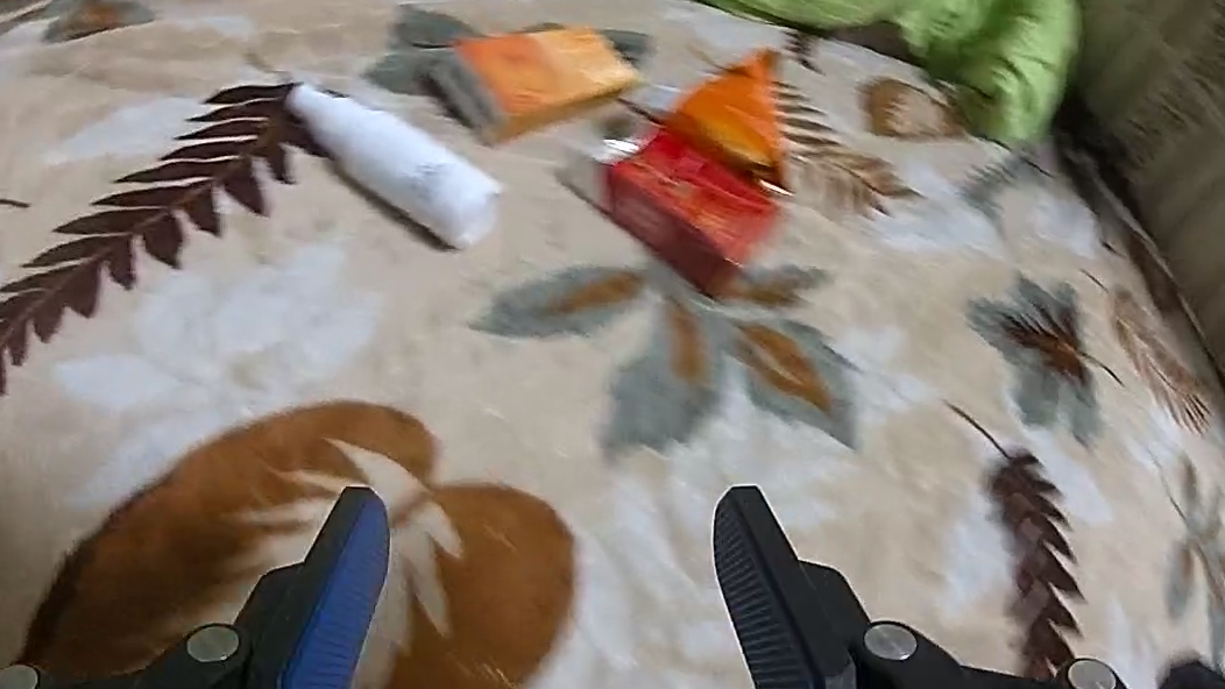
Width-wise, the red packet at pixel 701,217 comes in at 7 centimetres.
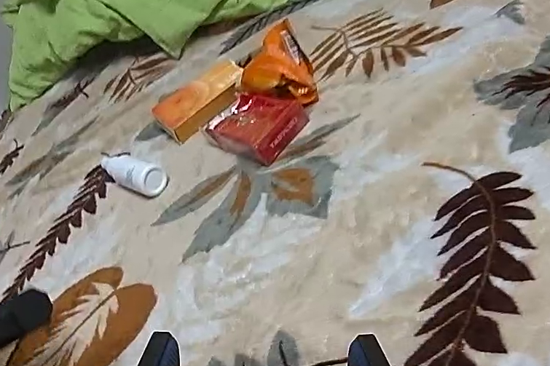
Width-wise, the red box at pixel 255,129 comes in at 6 centimetres.
